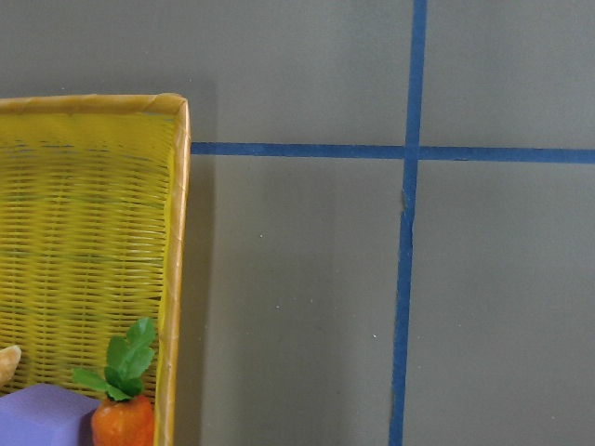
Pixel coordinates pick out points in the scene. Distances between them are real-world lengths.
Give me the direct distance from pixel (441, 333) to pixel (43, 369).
32.2 centimeters
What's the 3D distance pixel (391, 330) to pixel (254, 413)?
12.8 centimeters
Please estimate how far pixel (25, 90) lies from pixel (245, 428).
34.6 centimeters
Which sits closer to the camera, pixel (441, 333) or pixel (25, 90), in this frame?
pixel (441, 333)
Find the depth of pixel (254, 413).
34.1 centimeters
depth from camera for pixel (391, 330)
32.7 centimeters
